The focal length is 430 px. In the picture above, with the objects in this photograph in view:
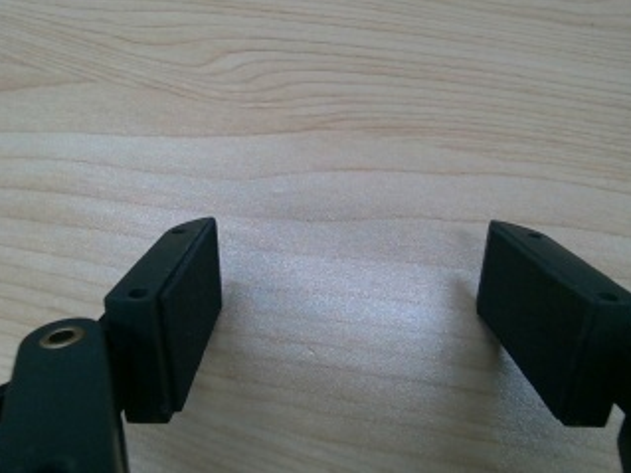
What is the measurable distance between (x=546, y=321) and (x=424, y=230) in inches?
1.87

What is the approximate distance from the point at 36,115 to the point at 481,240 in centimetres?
13.9

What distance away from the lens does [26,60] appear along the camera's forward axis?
14.6 centimetres

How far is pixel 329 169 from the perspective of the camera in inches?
4.91

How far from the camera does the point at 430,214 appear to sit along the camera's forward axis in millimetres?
118

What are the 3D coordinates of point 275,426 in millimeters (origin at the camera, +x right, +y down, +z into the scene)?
(-8, 41, 92)

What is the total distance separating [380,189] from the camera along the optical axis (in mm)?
122

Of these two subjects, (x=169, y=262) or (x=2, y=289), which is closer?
(x=169, y=262)

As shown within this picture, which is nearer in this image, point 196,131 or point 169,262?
point 169,262

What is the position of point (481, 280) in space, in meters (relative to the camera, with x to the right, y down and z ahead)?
(0.040, 0.011, 0.104)

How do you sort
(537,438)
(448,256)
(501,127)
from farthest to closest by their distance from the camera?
(501,127) > (448,256) > (537,438)

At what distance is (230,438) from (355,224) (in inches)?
2.35

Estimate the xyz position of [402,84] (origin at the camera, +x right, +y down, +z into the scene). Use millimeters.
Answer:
(29, -50, 142)

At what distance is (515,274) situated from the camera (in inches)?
3.17

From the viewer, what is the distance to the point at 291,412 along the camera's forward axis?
9.4cm

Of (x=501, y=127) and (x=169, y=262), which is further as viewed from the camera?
(x=501, y=127)

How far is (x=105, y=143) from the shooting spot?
12.9cm

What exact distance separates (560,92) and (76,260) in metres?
0.16

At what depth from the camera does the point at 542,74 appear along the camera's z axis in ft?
0.47

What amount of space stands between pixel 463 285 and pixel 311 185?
0.161 ft

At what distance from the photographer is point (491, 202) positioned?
0.12 metres

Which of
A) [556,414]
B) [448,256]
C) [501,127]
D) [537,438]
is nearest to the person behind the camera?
[556,414]

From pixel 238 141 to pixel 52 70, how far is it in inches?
2.84
